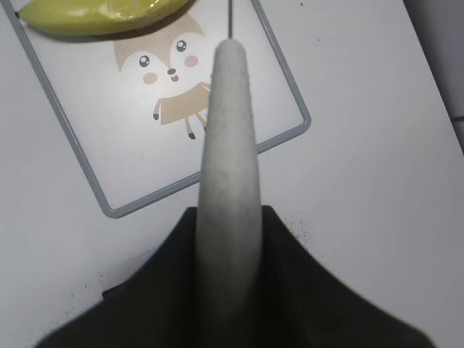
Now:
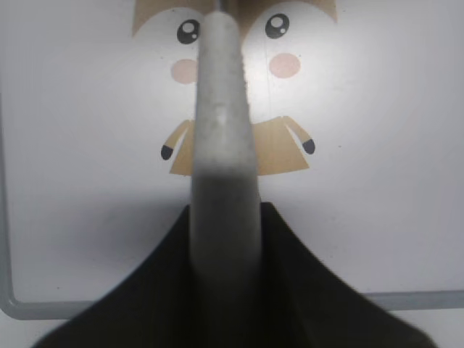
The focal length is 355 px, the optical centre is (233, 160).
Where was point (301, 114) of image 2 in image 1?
[206, 78]
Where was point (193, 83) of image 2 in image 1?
[155, 82]
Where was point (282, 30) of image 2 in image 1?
[184, 47]
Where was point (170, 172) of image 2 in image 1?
[161, 124]
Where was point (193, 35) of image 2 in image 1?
[147, 62]
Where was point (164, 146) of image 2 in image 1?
[154, 114]
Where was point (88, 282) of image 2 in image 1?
[143, 188]
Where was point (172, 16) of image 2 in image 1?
[135, 56]
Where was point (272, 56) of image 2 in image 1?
[184, 58]
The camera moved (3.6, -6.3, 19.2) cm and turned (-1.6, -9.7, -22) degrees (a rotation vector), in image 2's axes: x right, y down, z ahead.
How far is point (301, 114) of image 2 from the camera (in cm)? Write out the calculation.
Match in image 1: (206, 78)
Lens distortion: small
Corrected for the turn = (206, 78) rotated by (1.6, 9.7, 22) degrees = (300, 74)
Shift in y = 74 - 114 = -40 px
Pixels from centre = 74 - 160 = -86 px
Depth = (focal length × move down - pixels from centre × move ahead) / shift = (355 × (-6.3) - (-86) × 19.2) / (-40) = (-2236.5 - (-1651.2)) / (-40) = -585.3 / (-40) = 14.6 cm
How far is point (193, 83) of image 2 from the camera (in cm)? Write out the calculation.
Match in image 1: (155, 82)
Lens distortion: small
Corrected for the turn = (155, 82) rotated by (1.6, 9.7, 22) degrees = (251, 61)
Shift in x = 251 - 193 = 58 px
Pixels from centre = 251 - 233 = 18 px
Depth = (focal length × move right - pixels from centre × move ahead) / shift = (355 × 3.6 - 18 × 19.2) / 58 = (1278 - 345.6) / 58 = 932.4 / 58 = 16.1 cm
